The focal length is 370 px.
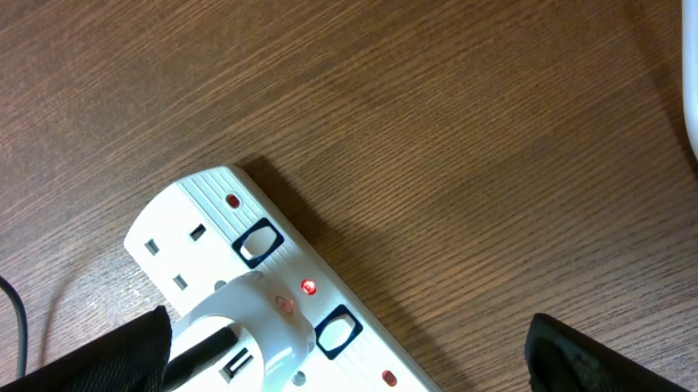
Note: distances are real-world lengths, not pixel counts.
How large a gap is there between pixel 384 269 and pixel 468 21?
4.99 inches

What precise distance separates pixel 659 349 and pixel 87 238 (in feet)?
0.976

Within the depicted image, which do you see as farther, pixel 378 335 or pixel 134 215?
pixel 134 215

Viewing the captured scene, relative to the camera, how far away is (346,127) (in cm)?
18.6

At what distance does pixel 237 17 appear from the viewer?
0.640ft

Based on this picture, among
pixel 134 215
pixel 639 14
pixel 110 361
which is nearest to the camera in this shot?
pixel 110 361

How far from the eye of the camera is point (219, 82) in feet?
0.647

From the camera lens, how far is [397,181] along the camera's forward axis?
7.18 inches

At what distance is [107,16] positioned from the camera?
0.682ft

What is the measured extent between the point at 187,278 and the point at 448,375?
0.439 ft

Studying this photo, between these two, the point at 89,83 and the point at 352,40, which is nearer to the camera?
the point at 352,40

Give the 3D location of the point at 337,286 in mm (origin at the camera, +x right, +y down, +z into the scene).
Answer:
(-6, 42, 174)

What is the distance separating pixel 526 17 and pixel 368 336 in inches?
6.49

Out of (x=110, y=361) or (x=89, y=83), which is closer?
(x=110, y=361)

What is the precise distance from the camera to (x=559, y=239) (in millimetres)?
171

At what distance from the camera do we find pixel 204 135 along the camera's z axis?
19.9cm

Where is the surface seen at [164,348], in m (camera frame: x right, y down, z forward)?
(-0.046, 0.038, 0.092)

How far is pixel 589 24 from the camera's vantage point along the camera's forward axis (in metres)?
0.167

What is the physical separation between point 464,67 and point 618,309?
132 mm

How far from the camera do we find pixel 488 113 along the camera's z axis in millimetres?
175

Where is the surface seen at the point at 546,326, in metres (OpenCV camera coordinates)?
(0.047, 0.031, 0.086)

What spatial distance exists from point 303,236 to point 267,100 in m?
0.073

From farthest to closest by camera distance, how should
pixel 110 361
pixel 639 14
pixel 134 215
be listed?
pixel 134 215 → pixel 639 14 → pixel 110 361
